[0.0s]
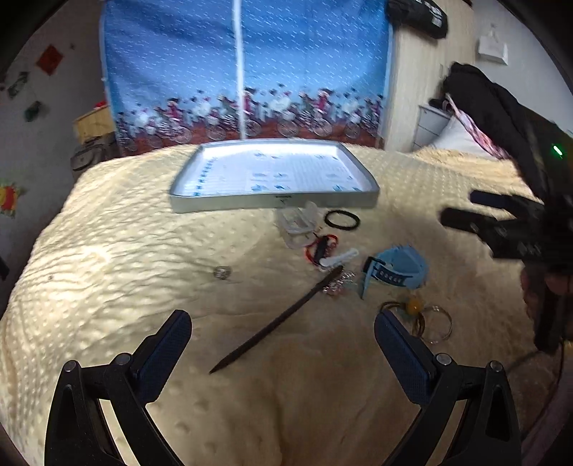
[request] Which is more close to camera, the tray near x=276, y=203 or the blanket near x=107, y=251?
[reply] The blanket
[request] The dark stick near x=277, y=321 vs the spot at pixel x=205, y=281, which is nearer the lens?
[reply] The dark stick near x=277, y=321
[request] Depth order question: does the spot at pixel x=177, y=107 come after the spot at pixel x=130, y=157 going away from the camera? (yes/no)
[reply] Yes
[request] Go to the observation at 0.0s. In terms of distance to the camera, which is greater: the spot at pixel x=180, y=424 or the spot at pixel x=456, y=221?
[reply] The spot at pixel x=456, y=221
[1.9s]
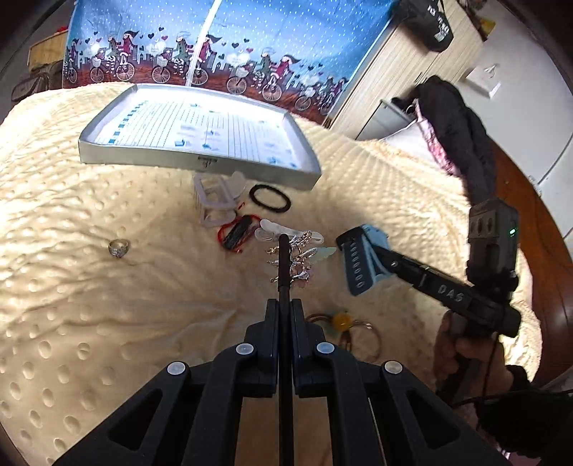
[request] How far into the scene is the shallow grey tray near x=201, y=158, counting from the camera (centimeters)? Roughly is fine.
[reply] 23 cm
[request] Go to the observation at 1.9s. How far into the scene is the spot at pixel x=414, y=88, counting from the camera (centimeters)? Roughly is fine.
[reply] 92 cm
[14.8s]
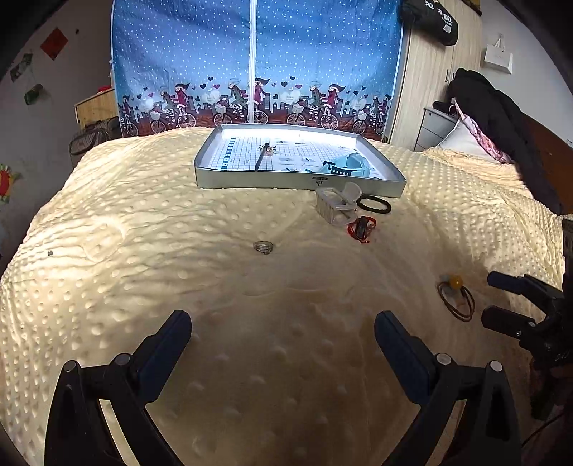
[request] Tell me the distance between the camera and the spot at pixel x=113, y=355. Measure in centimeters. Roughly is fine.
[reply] 9 cm
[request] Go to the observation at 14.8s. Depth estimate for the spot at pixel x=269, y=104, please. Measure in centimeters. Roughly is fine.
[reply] 89 cm
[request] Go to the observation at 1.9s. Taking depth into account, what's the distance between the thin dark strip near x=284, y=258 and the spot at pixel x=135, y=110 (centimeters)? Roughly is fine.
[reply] 39 cm
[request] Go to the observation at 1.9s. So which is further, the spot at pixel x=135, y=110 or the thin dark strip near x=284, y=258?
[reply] The spot at pixel x=135, y=110
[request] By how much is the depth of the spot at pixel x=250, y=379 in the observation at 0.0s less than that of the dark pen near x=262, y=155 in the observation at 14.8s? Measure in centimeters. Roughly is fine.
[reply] 21 cm
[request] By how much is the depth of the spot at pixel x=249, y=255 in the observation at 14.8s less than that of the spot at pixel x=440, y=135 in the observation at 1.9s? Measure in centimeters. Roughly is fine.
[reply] 49 cm
